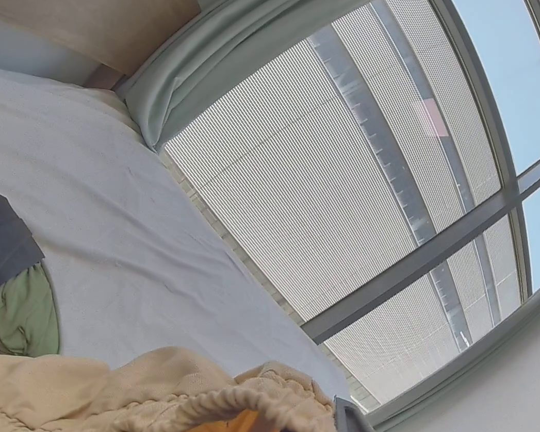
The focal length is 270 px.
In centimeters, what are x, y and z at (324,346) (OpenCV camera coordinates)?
(30.8, 77.3, 144.3)

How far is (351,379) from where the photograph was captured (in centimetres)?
152.7

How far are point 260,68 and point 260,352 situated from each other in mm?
1072

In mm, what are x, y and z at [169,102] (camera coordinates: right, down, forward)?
(-403, -451, 1034)

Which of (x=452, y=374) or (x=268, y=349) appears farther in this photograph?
(x=452, y=374)

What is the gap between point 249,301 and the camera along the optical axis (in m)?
1.014

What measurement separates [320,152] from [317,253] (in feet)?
1.745

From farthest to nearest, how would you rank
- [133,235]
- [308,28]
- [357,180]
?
[357,180]
[308,28]
[133,235]

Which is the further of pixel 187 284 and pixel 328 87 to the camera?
pixel 328 87

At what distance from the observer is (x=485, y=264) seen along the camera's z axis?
1417mm

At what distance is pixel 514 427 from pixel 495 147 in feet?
6.204

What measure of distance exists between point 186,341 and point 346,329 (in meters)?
1.179

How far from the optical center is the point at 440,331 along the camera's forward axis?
1498 millimetres

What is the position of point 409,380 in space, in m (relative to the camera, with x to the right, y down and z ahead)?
(1.030, 1.230, 1.578)

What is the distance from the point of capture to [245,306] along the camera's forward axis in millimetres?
943

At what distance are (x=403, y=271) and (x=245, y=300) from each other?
0.962 m

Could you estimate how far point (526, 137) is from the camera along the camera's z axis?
4.303 feet

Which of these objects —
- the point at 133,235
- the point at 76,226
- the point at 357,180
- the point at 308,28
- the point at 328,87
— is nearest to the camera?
the point at 76,226

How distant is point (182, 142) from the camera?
3.941 ft

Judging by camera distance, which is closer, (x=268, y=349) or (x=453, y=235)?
(x=268, y=349)

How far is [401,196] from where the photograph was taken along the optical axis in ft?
4.494

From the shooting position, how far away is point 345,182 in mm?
1326

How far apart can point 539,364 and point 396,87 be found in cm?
214.4
